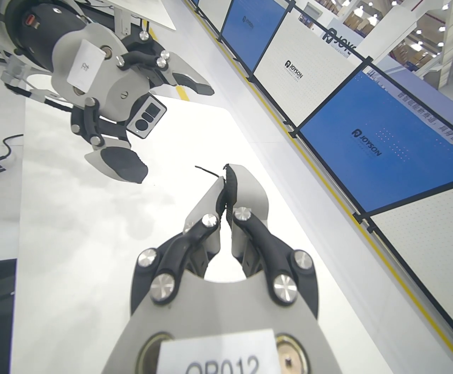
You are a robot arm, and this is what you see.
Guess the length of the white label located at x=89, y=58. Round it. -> 4 centimeters end to end.
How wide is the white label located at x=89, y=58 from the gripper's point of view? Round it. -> Just about 2 centimeters.
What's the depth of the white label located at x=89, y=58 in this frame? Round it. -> Roughly 14 centimeters from the viewpoint.
